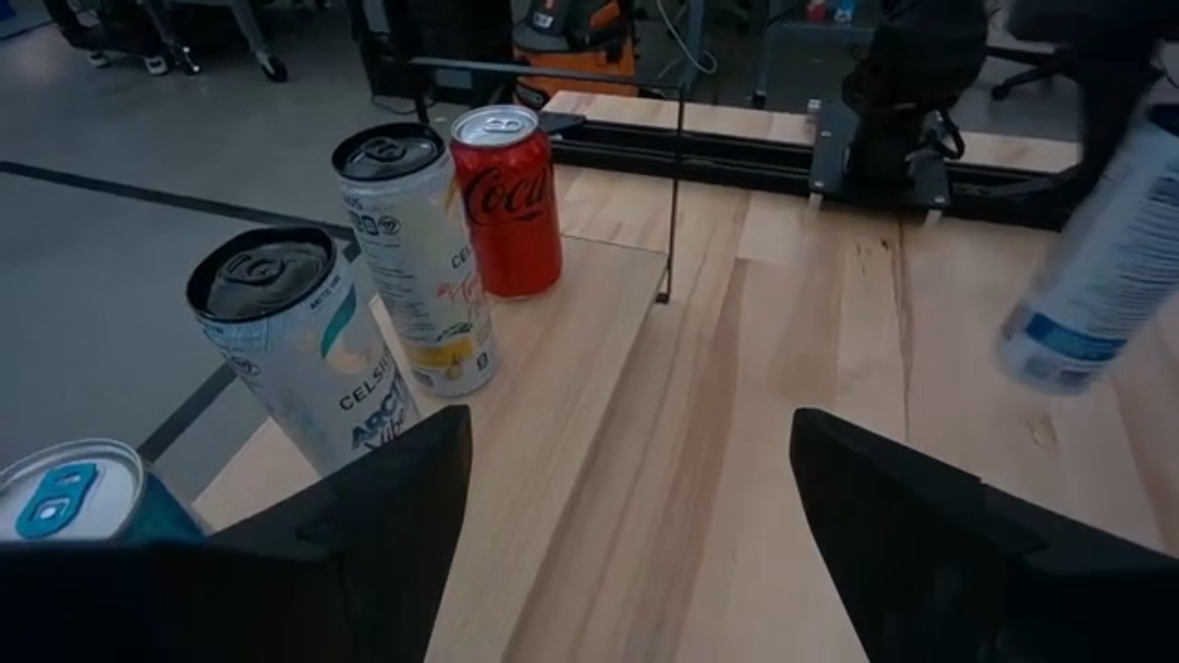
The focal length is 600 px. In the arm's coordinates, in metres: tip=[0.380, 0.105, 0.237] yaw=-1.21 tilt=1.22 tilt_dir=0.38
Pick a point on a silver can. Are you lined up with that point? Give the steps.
Silver can: pixel (395, 166)
Where the gripper would land if it went straight down: below the picture
Gap right in the picture ≈ -0.104 m
Gap up in the picture ≈ 0.188 m
Picture right, in the arm's axes = (cos(yaw), sin(yaw)) = (cos(-1.21), sin(-1.21)) = (0.353, -0.936)
Picture up, in the arm's axes = (-sin(yaw), cos(yaw)) = (0.936, 0.353)
Move = gap right × picture right + gap up × picture up = -0.104 × (0.353, -0.936) + 0.188 × (0.936, 0.353) = (0.139, 0.164) m
New position = tip + move = (0.380, 0.105) + (0.139, 0.164) = (0.519, 0.269) m
Length of the move = √(0.139² + 0.164²) = 0.215 m
Lined up (within 0.02 m)? 0.215 ≥ 0.02, so no
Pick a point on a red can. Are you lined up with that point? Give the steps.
Red can: pixel (501, 148)
Where the gripper would land if it went straight down: below the picture
Gap right in the picture ≈ -0.069 m
Gap up in the picture ≈ 0.272 m
Picture right, in the arm's axes = (cos(yaw), sin(yaw)) = (cos(-1.21), sin(-1.21)) = (0.353, -0.936)
Picture up, in the arm's axes = (-sin(yaw), cos(yaw)) = (0.936, 0.353)
Move = gap right × picture right + gap up × picture up = -0.069 × (0.353, -0.936) + 0.272 × (0.936, 0.353) = (0.230, 0.161) m
New position = tip + move = (0.380, 0.105) + (0.230, 0.161) = (0.610, 0.266) m
Length of the move = √(0.230² + 0.161²) = 0.281 m
Lined up (within 0.02 m)? 0.281 ≥ 0.02, so no
